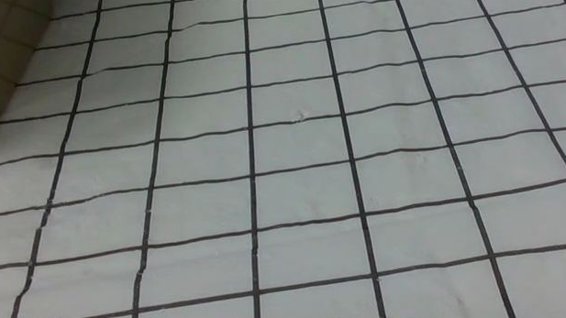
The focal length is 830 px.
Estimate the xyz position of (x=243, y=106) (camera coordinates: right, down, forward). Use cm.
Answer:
(-2.1, -2.8, 44.4)

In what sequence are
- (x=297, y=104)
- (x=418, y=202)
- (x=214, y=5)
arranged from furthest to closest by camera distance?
1. (x=214, y=5)
2. (x=297, y=104)
3. (x=418, y=202)

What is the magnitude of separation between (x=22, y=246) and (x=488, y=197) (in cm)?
20.7

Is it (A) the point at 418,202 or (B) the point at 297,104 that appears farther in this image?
(B) the point at 297,104

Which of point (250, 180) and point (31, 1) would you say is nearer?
point (250, 180)

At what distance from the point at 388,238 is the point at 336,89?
0.122m

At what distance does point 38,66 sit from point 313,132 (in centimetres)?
18.9

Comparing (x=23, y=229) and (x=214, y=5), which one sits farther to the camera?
(x=214, y=5)

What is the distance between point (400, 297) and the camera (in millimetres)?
320

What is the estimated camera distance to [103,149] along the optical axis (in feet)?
1.414

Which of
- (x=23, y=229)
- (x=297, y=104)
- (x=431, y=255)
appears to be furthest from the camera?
(x=297, y=104)

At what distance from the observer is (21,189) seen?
0.413 meters

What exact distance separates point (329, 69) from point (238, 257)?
14.9 centimetres

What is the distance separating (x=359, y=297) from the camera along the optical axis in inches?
12.72

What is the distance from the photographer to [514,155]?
0.378 m

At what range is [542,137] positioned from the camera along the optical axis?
387mm

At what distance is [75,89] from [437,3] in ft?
0.721

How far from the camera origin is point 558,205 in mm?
348

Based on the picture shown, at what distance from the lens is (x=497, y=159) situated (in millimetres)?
378

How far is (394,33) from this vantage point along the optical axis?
484 mm

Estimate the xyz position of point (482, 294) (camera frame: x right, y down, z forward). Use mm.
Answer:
(76, 52, 314)

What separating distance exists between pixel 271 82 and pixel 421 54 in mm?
85

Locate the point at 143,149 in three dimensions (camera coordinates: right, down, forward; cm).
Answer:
(-7.0, -0.5, 42.6)
